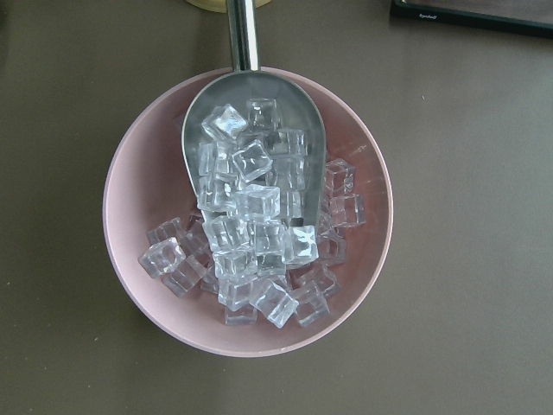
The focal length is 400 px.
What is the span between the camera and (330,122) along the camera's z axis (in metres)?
0.296

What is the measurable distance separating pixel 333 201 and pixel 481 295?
0.171m

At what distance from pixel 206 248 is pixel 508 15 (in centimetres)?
34.3

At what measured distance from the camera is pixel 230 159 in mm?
276

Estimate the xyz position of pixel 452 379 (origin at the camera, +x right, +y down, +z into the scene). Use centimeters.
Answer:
(15.7, 15.6, 35.9)

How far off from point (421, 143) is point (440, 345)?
185 mm

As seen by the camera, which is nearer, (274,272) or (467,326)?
(274,272)

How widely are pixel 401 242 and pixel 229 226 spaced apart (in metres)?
0.173

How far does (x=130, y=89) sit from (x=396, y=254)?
0.292 m

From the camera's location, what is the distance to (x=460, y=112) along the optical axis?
0.372 metres

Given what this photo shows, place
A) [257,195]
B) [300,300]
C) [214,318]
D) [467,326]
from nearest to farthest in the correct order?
[257,195] → [300,300] → [214,318] → [467,326]

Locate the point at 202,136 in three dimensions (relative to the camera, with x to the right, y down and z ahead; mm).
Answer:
(-52, -49, 279)

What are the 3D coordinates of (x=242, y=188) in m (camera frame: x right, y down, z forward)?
(-0.024, -0.013, 0.276)

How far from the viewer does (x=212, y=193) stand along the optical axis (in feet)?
0.908

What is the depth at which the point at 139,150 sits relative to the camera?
29.4 centimetres

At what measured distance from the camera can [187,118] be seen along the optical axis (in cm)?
26.7

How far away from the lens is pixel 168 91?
0.277m

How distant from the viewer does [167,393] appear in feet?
1.187

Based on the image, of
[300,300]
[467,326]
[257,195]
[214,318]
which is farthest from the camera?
[467,326]

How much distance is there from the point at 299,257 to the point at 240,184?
0.210 ft

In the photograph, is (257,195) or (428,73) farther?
(428,73)

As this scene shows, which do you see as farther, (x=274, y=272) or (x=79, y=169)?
(x=79, y=169)

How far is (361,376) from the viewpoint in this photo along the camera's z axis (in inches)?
14.19
